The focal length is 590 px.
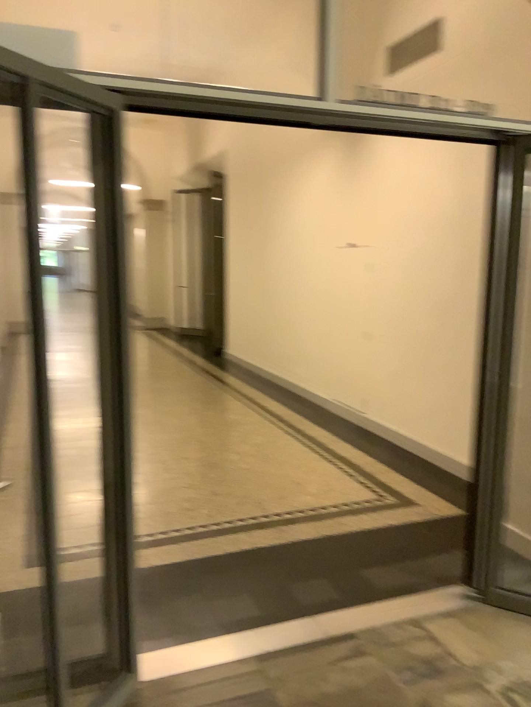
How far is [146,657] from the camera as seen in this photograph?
2.32 m

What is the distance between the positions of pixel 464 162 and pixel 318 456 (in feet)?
8.33

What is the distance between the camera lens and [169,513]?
371cm

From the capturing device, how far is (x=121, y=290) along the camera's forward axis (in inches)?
81.5

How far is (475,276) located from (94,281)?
307 cm

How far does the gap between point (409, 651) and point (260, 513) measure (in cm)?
146

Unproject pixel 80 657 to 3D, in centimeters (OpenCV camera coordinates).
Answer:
(-65, 111, 209)

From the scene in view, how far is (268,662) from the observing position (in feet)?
7.68

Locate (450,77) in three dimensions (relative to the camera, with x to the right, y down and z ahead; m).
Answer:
(1.41, -2.03, 4.45)

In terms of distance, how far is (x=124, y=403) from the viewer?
84.1 inches

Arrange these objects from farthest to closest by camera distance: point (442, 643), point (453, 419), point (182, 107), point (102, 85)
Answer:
point (453, 419)
point (442, 643)
point (182, 107)
point (102, 85)

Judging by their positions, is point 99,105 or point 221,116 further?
point 221,116

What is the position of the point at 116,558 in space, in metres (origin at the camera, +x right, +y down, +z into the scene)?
(-0.53, 0.76, 2.11)

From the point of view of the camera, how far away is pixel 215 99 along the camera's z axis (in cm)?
209

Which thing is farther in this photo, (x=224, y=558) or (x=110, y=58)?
(x=224, y=558)

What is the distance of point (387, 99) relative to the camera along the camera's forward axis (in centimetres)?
239

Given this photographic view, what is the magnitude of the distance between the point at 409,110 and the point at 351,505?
2.50 meters

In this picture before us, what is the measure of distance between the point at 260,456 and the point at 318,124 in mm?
3144

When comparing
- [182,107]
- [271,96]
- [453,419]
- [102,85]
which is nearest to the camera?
[102,85]

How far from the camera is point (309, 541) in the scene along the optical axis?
11.0ft

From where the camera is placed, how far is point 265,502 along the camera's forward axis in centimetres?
391

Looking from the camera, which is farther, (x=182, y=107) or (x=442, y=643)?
(x=442, y=643)

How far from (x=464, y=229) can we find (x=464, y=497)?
6.30ft
